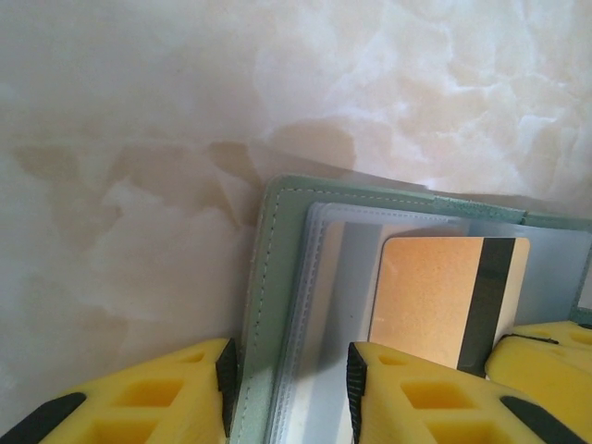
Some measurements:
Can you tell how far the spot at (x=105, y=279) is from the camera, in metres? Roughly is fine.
0.08 metres.
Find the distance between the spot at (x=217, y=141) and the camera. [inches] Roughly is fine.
3 inches.
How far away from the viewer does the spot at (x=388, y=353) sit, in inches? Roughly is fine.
3 inches.
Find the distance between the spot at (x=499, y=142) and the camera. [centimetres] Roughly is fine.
12 centimetres.
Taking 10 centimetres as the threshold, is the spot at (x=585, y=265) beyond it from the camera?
Yes.
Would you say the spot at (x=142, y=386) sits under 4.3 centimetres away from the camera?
No.
